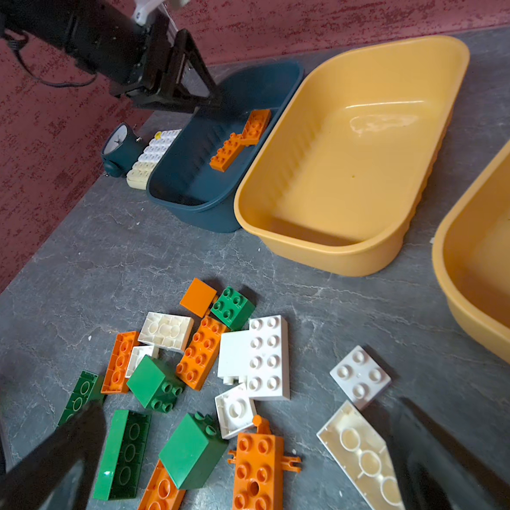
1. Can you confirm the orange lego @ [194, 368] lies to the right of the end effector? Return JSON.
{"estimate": false}
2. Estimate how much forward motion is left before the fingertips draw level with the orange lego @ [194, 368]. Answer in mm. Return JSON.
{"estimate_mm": 150}
